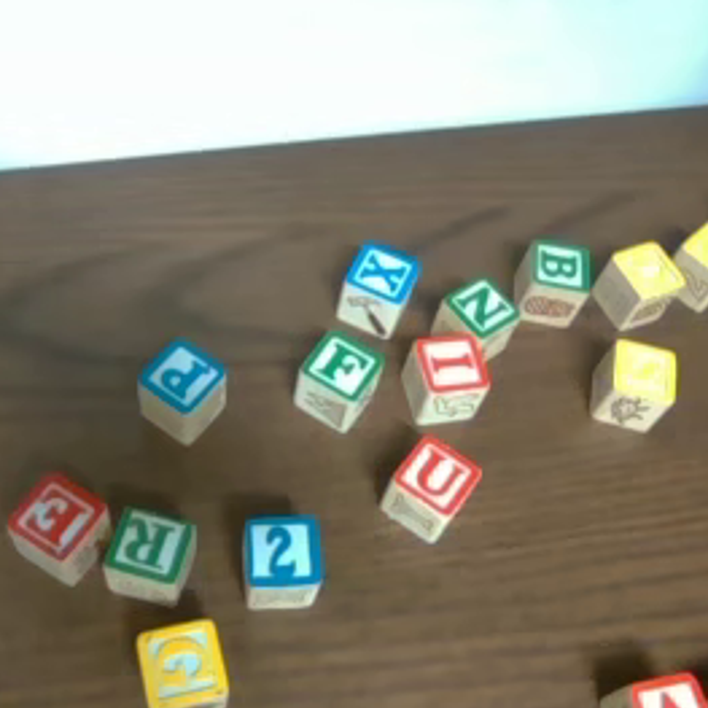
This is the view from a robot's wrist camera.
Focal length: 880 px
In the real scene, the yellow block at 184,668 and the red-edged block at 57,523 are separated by 7.8 centimetres, point to point.
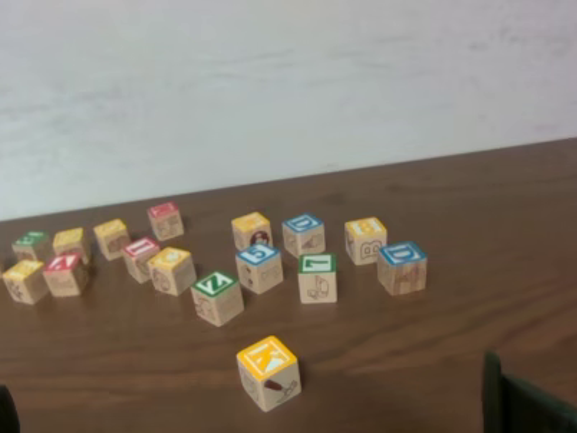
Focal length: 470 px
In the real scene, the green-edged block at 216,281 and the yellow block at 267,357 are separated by 10.0 centimetres, point to point.
